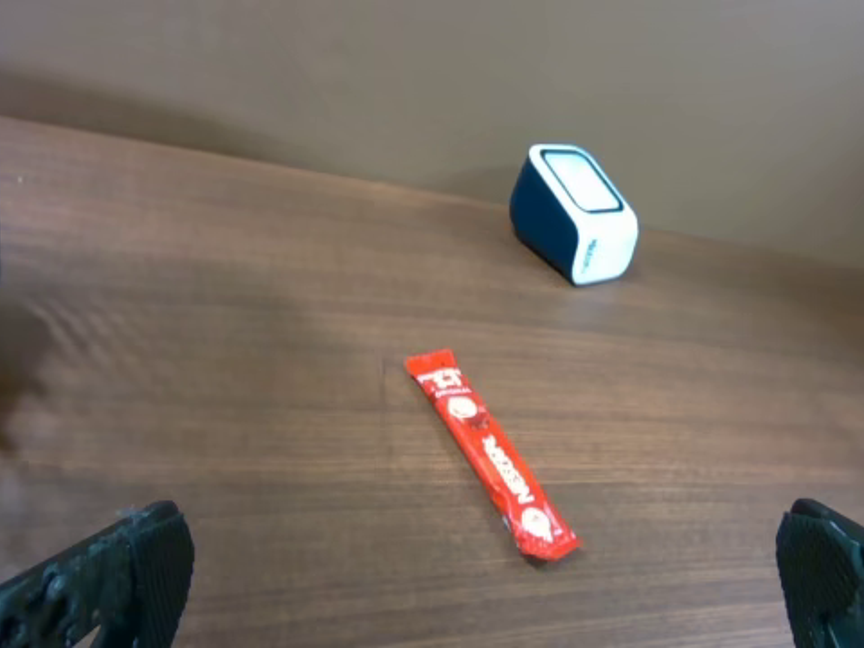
How far forward of the tool tip is the scanner, along the tool axis? Measure in mm. Answer in a sentence.

Moving straight along its axis, the tool tip reaches the level of the scanner after 437 millimeters.

Could you work out how far sideways the hand needs to shift to line up with the scanner? Measure in mm. Answer in a sentence.

Measured sideways from the fingers, the position of the scanner is 76 millimeters right.

How much more must the gripper move forward for its fingers to be level with the red stick? Measure in mm. Answer in a sentence.

In the pointing direction, the distance still to close between the jaws and the red stick is 175 millimeters.

